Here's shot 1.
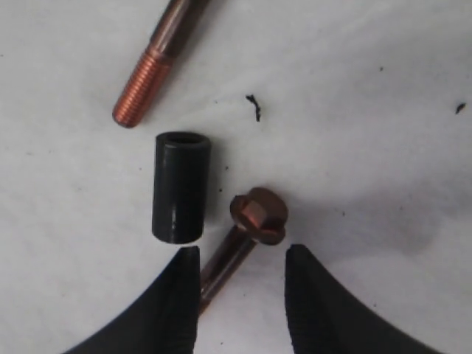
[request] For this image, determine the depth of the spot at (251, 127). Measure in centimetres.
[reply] Around 12.2 cm.
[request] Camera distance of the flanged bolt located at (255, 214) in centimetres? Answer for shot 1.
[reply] Around 11.6 cm.
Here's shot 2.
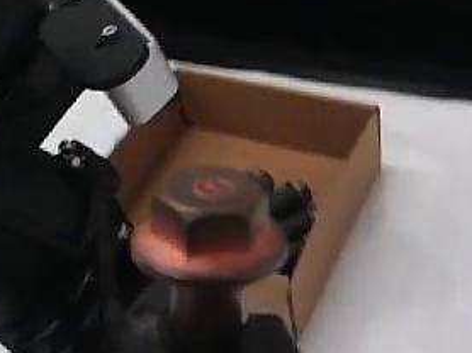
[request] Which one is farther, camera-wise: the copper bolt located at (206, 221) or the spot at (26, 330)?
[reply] The spot at (26, 330).
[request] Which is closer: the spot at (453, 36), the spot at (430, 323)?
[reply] The spot at (430, 323).
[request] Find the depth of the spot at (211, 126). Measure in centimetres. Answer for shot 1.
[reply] Around 12.5 cm.
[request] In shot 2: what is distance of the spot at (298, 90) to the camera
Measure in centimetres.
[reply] Around 54.4 cm.
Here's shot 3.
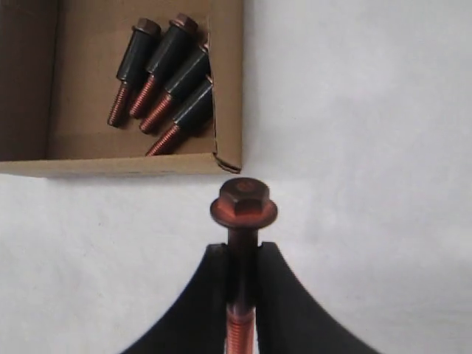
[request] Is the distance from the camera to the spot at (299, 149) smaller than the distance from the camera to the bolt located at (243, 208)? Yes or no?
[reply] No.
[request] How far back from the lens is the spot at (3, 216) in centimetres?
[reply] Around 27.4 cm.
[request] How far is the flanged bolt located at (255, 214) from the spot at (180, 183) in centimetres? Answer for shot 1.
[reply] Around 2.6 cm.
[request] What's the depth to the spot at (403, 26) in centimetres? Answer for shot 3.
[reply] Around 21.8 cm.
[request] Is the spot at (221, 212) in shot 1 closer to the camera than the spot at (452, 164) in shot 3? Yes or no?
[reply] Yes.
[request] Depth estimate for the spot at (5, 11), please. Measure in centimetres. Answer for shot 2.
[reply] Around 24.3 cm.
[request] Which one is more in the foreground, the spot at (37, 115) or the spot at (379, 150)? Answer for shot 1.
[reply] The spot at (379, 150).
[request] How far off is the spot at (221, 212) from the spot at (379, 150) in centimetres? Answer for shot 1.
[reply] Around 5.8 cm.
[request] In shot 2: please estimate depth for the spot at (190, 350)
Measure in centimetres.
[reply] Around 10.4 cm.
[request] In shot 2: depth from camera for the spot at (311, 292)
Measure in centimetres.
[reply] Around 46.8 cm.
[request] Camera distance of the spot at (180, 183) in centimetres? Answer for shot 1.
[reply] Around 11.7 cm.
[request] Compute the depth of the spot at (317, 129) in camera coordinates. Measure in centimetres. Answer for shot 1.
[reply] Around 11.8 cm.
